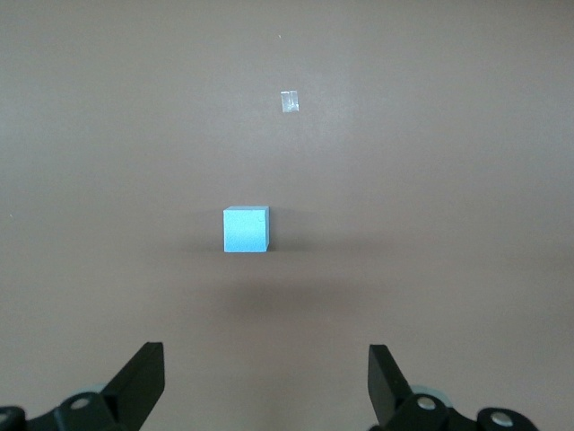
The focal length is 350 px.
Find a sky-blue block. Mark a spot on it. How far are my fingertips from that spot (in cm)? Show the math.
Where the fingertips would meet: pixel (267, 350), depth ≈ 16.4 cm
Sky-blue block: pixel (246, 224), depth ≈ 48.5 cm
Ahead = object depth - fingertip depth = 48.5 - 16.4 = 32.1 cm
Right of the fingertips ≈ -5.0 cm
Down from the fingertips ≈ -5.6 cm
Straight-line distance = √(ahead² + right² + down²) = √(32.1² + (-5.0)² + (-5.6)²) = 33.0 cm
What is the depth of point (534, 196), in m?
0.53
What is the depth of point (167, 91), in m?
0.52
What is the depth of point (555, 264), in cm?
54.9
